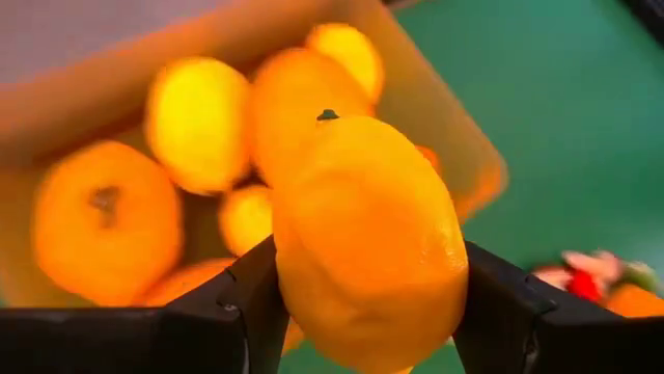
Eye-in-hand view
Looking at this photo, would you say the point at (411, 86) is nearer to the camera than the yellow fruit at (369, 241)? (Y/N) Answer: N.
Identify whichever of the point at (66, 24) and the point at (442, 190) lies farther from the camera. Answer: The point at (66, 24).
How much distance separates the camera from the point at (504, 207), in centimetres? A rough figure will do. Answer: About 27 cm.
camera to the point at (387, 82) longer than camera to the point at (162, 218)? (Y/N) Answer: Y.
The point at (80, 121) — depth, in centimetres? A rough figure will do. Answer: About 20 cm.
